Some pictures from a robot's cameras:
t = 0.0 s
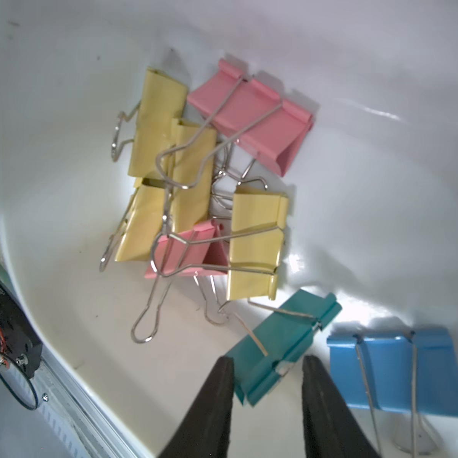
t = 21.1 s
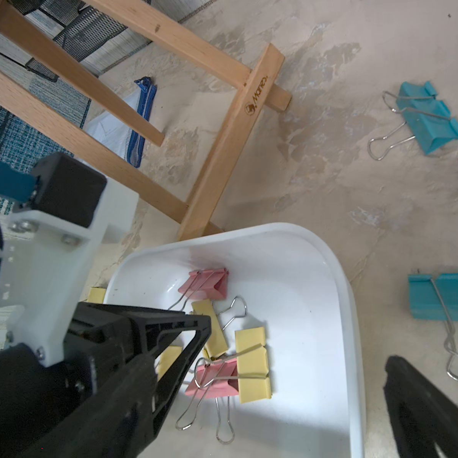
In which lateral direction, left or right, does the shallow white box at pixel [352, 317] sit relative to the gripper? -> right
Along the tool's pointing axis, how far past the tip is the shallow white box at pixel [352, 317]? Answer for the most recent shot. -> 41 mm
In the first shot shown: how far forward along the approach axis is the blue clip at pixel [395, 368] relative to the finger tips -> 9 mm
